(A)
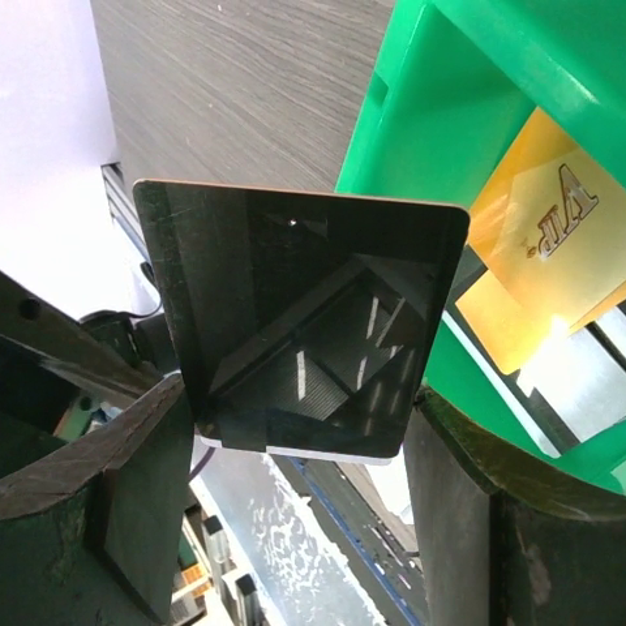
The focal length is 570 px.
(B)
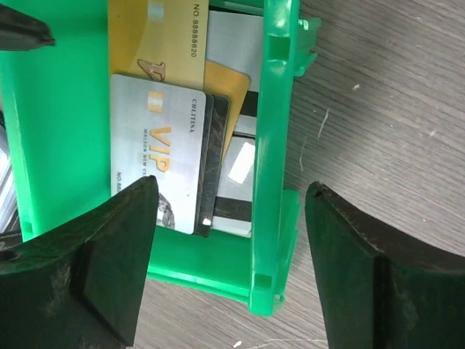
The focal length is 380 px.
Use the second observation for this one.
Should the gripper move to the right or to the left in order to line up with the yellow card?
left
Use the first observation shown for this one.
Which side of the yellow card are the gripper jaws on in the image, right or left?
left
